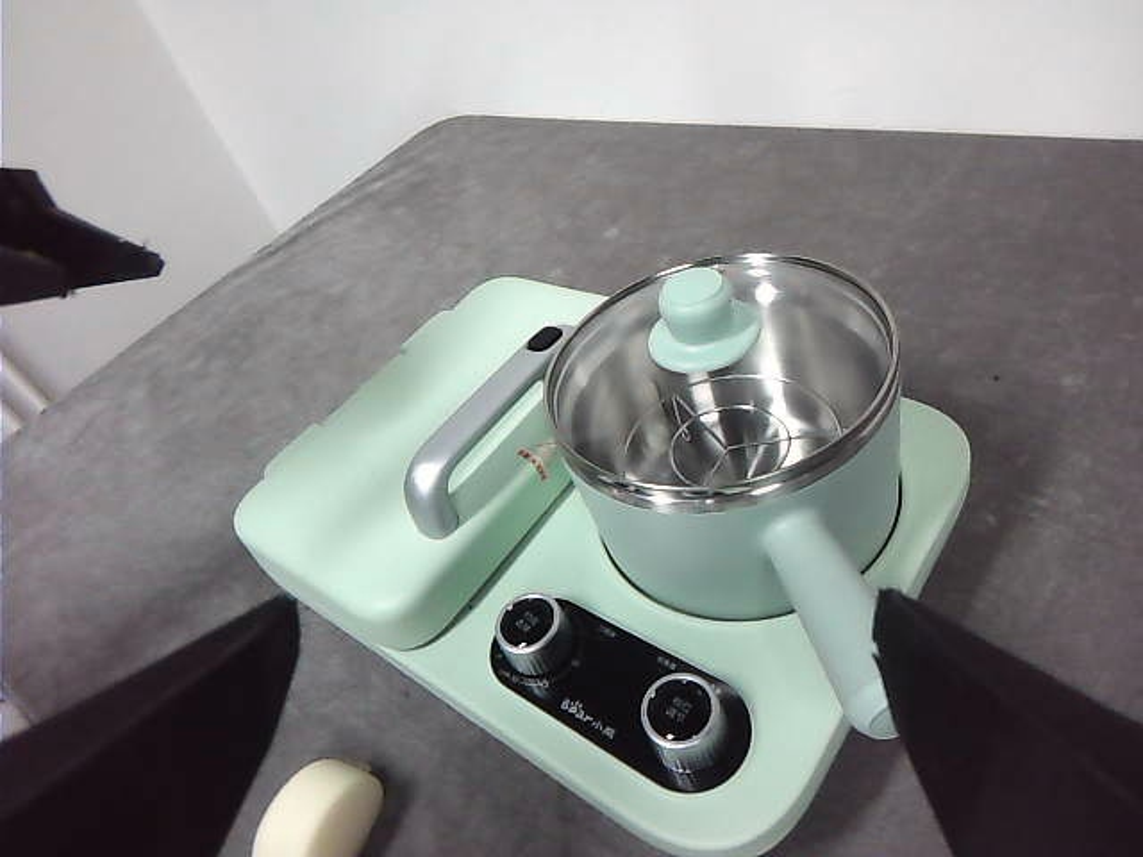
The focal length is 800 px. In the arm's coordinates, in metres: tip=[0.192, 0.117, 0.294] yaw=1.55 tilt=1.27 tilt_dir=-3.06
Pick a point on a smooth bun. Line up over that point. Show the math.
Smooth bun: pixel (324, 813)
Spot straight below the gripper: below the picture
Error right in the picture ≈ -0.199 m
Error up in the picture ≈ 0.100 m
Picture right, in the arm's axes = (cos(yaw), sin(yaw)) = (cos(1.55), sin(1.55)) = (0.021, 1.000)
Picture up, in the arm's axes = (-sin(yaw), cos(yaw)) = (-1.000, 0.021)
Move = error right · picture right + error up · picture up = -0.199 · (0.021, 1.000) + 0.100 · (-1.000, 0.021) = (-0.104, -0.197) m
Target = tip + move = (0.192, 0.117) + (-0.104, -0.197) = (0.088, -0.080) m
Distance to move = √((-0.104)² + (-0.197)²) = 0.223 m
Lined up before moving (within 0.02 m)? 0.223 ≥ 0.02, so no
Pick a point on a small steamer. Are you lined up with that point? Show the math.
Small steamer: pixel (724, 431)
Spot straight below the gripper: below the picture
Error right in the picture ≈ 0.018 m
Error up in the picture ≈ 0.218 m
Picture right, in the arm's axes = (cos(yaw), sin(yaw)) = (cos(1.55), sin(1.55)) = (0.021, 1.000)
Picture up, in the arm's axes = (-sin(yaw), cos(yaw)) = (-1.000, 0.021)
Move = error right · picture right + error up · picture up = 0.018 · (0.021, 1.000) + 0.218 · (-1.000, 0.021) = (-0.218, 0.023) m
Target = tip + move = (0.192, 0.117) + (-0.218, 0.023) = (-0.026, 0.140) m
Distance to move = √((-0.218)² + 0.023²) = 0.219 m
Lined up (within 0.02 m)? 0.219 ≥ 0.02, so no
